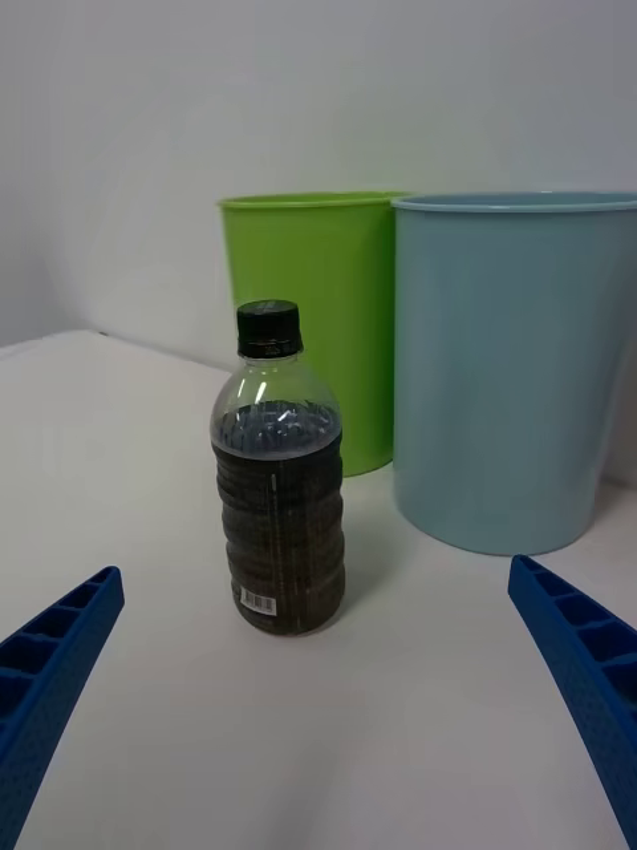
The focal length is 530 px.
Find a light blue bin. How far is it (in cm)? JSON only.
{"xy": [512, 371], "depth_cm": 29.2}
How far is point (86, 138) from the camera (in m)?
0.706
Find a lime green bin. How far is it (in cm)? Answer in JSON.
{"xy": [311, 320], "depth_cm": 37.9}
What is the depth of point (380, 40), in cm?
41.7
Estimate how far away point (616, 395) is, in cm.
32.4
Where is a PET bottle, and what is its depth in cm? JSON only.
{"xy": [276, 478], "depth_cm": 24.9}
